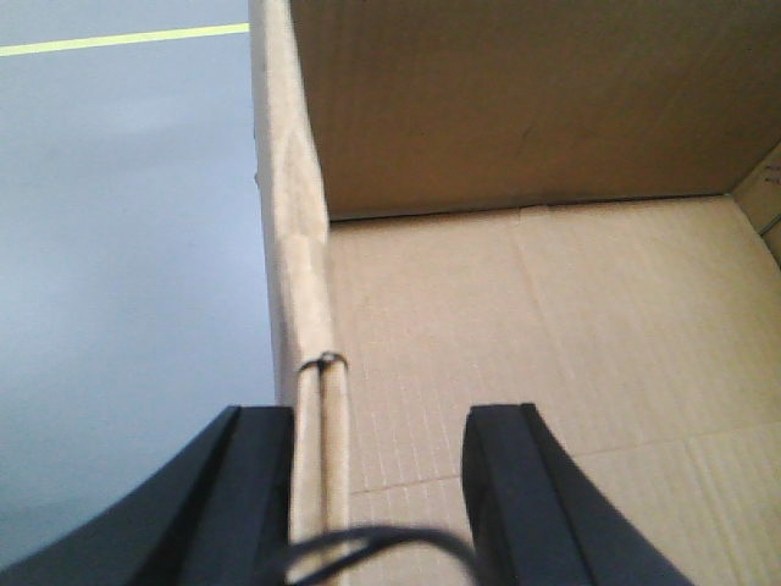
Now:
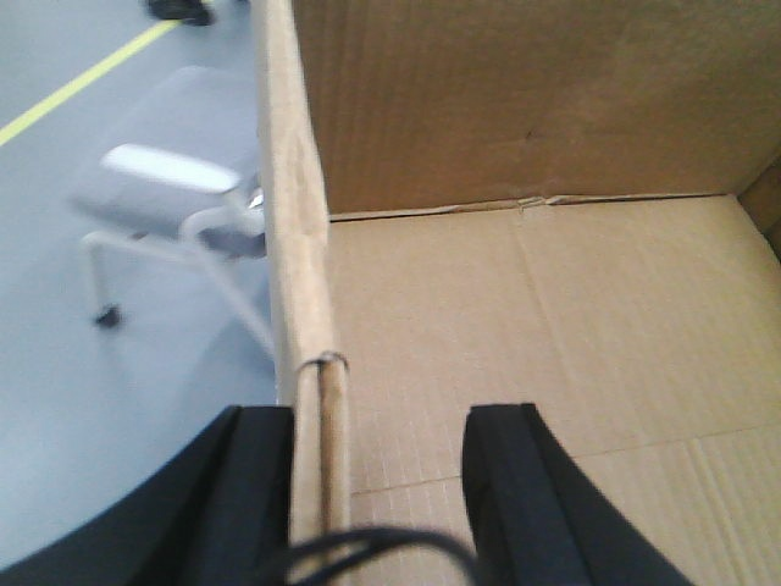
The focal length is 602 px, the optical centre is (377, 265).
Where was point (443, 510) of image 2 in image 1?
[442, 509]
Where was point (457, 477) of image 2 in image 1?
[455, 477]
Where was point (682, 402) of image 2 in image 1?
[679, 401]
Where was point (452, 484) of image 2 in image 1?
[450, 483]
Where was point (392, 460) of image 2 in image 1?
[390, 459]
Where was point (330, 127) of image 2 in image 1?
[328, 126]
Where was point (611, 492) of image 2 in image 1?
[609, 491]
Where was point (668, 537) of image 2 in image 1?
[664, 535]
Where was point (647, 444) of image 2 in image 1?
[644, 443]
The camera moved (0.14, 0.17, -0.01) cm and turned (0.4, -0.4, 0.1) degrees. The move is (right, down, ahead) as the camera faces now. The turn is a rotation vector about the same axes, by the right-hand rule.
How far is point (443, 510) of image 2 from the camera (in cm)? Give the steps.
Match in image 1: (442, 509)
Lens distortion: small
Without the rotation = (442, 509) rotated by (-0.4, 0.4, -0.1) degrees = (447, 514)
Disparity in x = 447 - 443 = 4 px, too small to triangulate
Depth ≈ 27.7 cm
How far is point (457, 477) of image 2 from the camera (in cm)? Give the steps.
Match in image 1: (455, 477)
Lens distortion: small
Without the rotation = (455, 477) rotated by (-0.4, 0.4, -0.1) degrees = (460, 482)
Disparity in y = 482 - 477 = 5 px, too small to triangulate
Depth ≈ 28.7 cm
